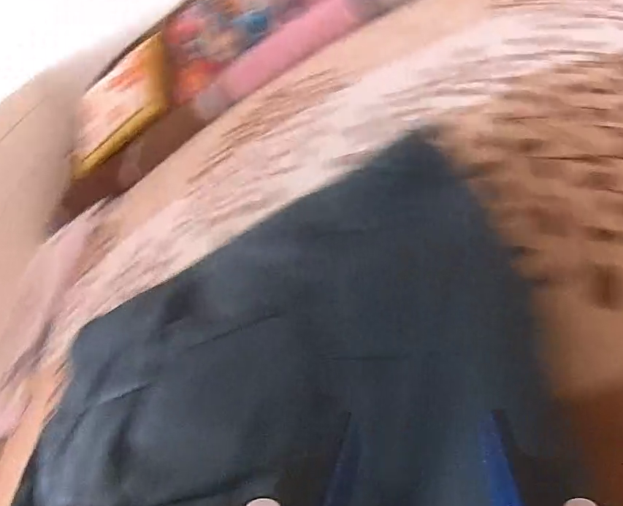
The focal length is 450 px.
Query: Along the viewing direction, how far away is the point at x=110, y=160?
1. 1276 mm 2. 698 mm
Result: 1
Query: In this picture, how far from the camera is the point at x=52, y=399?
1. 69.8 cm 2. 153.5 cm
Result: 1
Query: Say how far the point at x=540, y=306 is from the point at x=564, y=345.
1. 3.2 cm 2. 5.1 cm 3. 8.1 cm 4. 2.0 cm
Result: 1
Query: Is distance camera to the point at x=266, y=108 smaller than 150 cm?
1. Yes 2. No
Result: 1
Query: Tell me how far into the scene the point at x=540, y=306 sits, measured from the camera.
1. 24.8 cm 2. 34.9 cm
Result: 1
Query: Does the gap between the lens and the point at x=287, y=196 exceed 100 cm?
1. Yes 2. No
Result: 2
